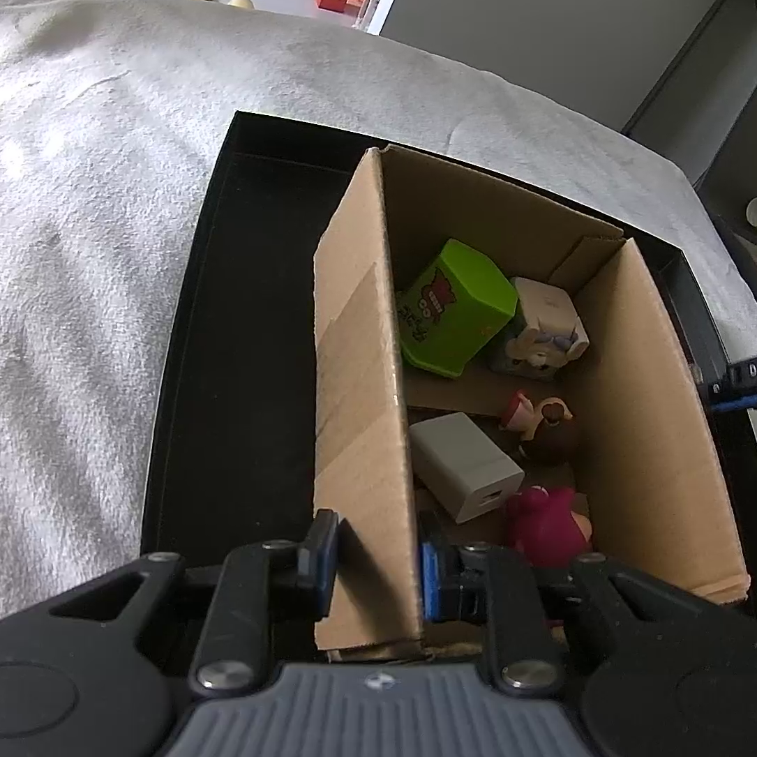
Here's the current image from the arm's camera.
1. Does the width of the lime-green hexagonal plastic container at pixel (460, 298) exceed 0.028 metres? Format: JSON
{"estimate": true}
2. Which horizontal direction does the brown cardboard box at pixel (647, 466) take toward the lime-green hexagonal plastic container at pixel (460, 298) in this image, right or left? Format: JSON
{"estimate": "left"}
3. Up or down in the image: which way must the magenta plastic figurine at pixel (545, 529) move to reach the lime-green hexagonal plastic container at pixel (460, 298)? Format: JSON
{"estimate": "up"}
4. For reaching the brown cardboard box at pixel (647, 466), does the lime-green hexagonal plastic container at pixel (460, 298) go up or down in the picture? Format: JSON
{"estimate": "down"}
